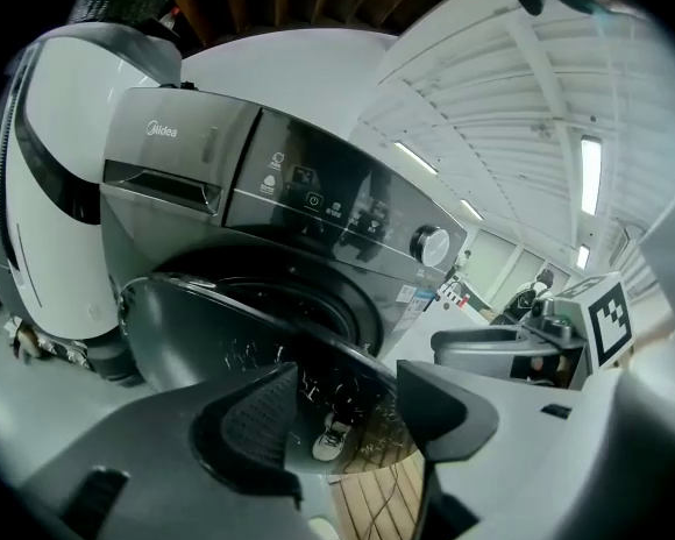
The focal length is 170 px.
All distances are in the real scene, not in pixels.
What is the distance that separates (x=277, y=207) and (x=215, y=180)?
72 mm

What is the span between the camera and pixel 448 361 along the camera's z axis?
118mm

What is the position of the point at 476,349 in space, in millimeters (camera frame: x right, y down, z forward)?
(108, 62, 106)

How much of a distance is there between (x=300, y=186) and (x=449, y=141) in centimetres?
359.0

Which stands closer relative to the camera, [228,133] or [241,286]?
[228,133]

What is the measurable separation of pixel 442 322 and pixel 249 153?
2825 millimetres

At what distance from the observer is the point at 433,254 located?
0.850ft

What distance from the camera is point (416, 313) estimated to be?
34.7cm

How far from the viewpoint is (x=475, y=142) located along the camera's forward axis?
1930 mm

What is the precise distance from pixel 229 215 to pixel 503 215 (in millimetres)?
5594

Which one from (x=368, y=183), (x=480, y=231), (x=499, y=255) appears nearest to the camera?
(x=368, y=183)

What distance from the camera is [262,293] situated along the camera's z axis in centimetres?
23.2

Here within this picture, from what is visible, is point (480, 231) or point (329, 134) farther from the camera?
point (480, 231)

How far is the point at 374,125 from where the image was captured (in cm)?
310.5

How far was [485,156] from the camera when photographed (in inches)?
81.20

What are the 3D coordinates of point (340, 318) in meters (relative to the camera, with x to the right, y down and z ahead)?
(0.005, 0.082, 0.292)

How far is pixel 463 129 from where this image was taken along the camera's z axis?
72.07 inches
